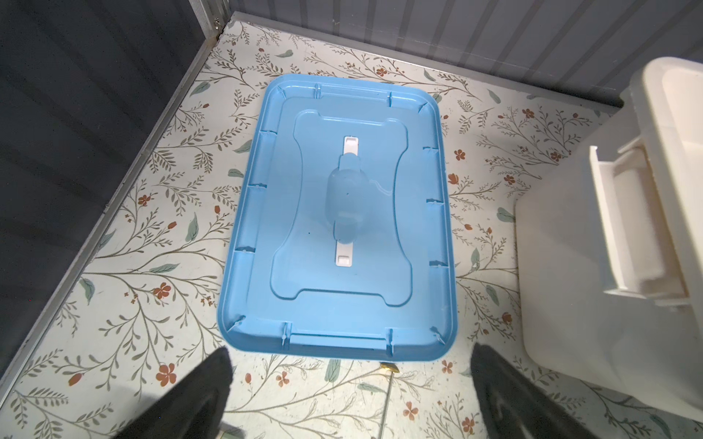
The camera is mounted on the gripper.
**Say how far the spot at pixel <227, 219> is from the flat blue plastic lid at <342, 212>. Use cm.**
13.7 centimeters

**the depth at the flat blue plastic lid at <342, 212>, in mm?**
299 millimeters

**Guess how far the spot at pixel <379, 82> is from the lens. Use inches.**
13.9 inches

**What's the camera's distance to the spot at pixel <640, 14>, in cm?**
32.4 centimeters

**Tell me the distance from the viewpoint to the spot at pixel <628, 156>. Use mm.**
167 millimeters

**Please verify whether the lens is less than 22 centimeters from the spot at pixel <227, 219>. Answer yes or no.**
no

